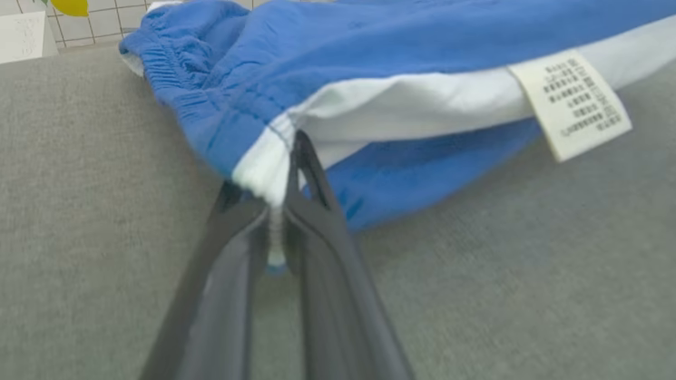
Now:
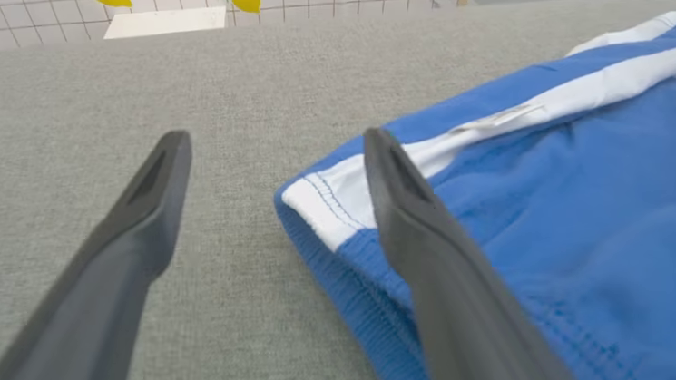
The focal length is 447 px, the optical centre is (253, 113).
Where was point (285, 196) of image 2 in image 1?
moved
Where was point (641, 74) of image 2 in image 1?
moved
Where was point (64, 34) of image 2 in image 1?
out of view
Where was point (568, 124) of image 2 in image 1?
moved
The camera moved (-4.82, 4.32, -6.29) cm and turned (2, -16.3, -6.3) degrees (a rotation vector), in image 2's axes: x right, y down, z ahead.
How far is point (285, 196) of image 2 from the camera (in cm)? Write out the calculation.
In image 1: it moved, so can't triangulate
Estimated depth ≈ 17.5 cm
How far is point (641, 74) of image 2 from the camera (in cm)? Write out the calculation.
In image 1: it moved, so can't triangulate
Estimated depth ≈ 21.9 cm
